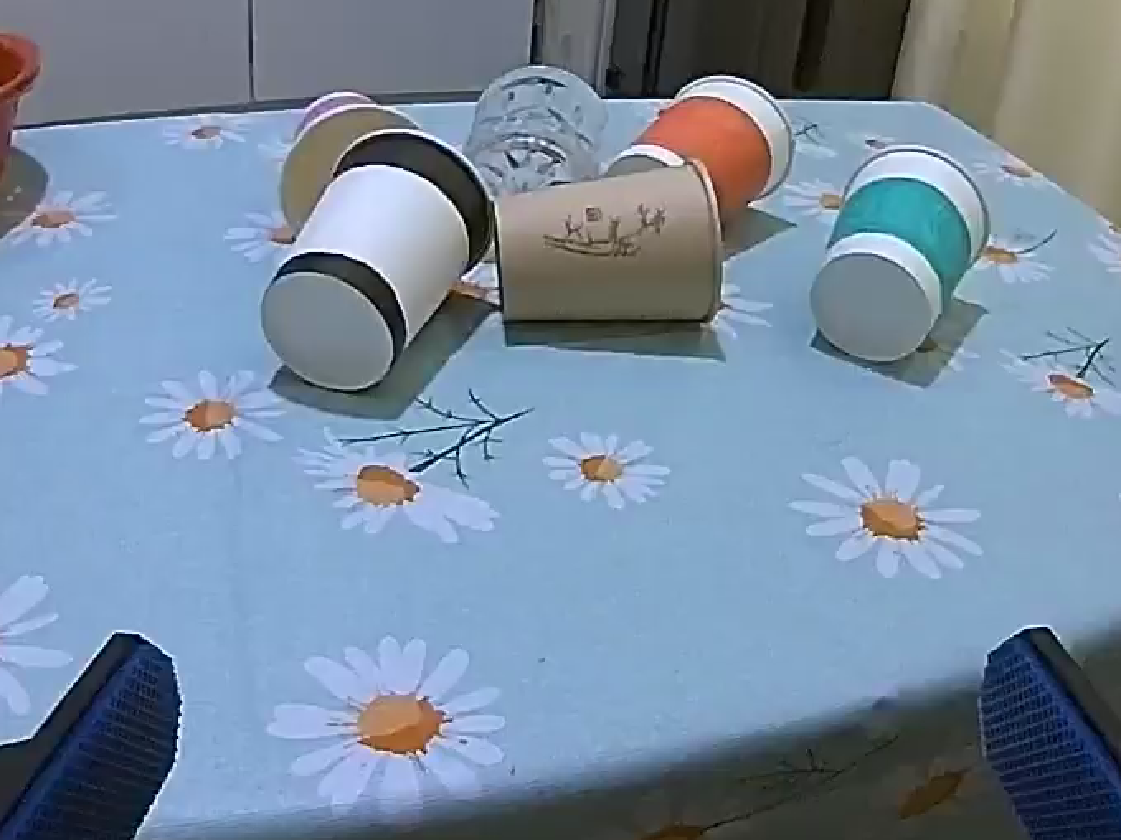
> To line the teal-sleeved cup near (907, 236) up horizontally with the orange-sleeved cup near (723, 124) in the image, which way should it not slide, left or right?
Right
> Which way, right or left in the camera's view, would the teal-sleeved cup near (907, 236) move if kicked on the side turned away from the orange-sleeved cup near (723, 124)?
Left
